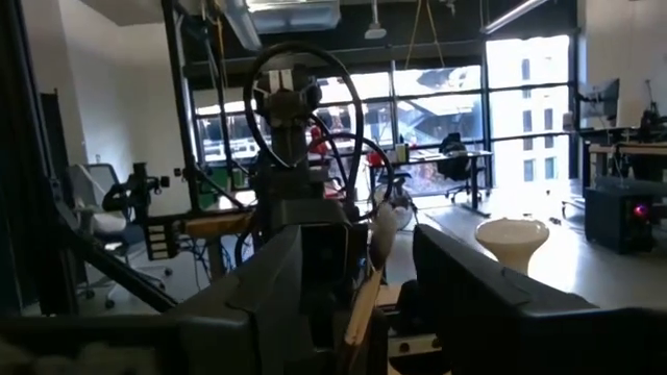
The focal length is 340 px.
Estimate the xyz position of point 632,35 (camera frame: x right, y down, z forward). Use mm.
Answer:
(3708, -1822, 4139)

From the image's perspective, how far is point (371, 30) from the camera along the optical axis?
4.054m

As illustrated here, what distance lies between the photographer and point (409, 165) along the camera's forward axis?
13.916ft

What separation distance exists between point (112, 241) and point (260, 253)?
294.9cm

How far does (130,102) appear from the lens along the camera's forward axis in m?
3.743

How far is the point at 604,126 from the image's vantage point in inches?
125.39

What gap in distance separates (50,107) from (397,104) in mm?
3712

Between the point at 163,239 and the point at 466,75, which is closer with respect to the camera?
the point at 163,239

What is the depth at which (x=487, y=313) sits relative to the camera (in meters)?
0.067

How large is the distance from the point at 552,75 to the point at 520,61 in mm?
484

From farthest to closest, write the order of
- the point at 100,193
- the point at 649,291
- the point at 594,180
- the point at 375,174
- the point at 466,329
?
the point at 375,174
the point at 594,180
the point at 100,193
the point at 649,291
the point at 466,329

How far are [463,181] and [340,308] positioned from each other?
15.434 feet

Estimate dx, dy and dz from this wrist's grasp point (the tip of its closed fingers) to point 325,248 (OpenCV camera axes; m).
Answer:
(-0.014, 0.020, 0.095)

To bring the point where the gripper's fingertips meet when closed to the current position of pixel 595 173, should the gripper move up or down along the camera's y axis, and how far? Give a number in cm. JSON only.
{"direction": "up", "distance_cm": 12.1}

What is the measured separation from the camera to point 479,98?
457.6 centimetres

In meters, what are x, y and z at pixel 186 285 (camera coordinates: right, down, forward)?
(-1.185, 0.833, 2.750)

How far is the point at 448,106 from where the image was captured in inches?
180.17

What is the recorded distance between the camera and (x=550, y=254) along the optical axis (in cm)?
279.2

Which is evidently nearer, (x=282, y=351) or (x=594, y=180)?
(x=282, y=351)

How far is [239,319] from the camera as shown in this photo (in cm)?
5.5

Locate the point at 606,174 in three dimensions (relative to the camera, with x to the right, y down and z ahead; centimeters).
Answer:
(264.2, -8.9, 322.4)

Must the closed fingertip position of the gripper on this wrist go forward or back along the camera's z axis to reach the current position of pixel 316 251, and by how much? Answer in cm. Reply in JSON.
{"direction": "forward", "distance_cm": 9.4}

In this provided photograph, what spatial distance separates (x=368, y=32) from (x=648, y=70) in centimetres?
345.4

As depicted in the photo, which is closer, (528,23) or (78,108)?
(78,108)

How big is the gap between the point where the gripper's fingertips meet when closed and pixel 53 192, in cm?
53.1

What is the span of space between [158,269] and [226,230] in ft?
6.773

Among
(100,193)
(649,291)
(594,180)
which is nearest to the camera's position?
(649,291)
